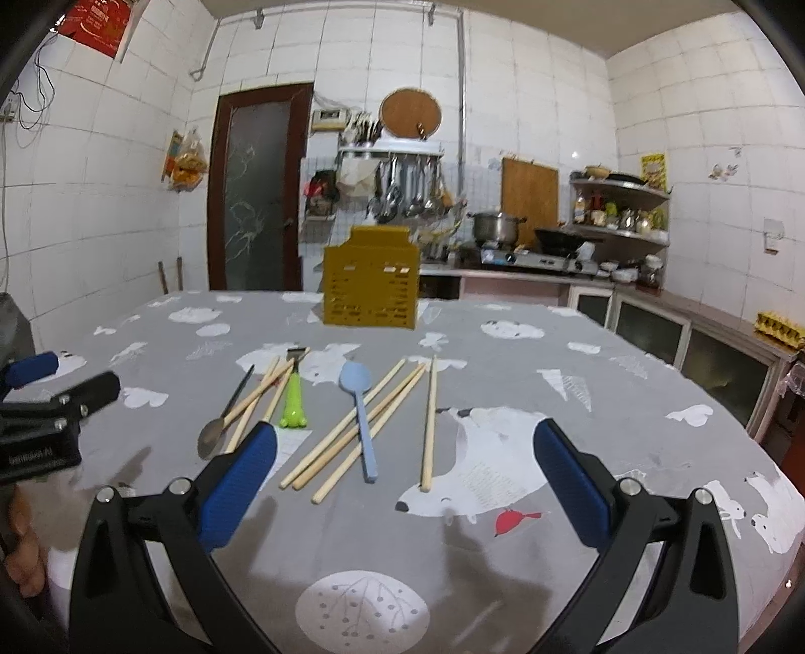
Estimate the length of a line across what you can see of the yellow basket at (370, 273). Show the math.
Physical size ≈ 15.2 cm
Edges: (323, 276), (418, 278)
Size in the image = √((418 - 323)² + (278 - 276)²) = 95 px
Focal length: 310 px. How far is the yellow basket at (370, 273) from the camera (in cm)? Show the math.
Depth = focal length × physical size / size in the image = 310 × 15.2 / 95 = 49.6 cm
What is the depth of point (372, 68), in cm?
140.0
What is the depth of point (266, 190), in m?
1.594
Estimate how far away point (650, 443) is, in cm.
20.3
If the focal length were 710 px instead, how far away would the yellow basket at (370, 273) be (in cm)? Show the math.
Depth = focal length × physical size / size in the image = 710 × 15.2 / 95 = 113.6 cm
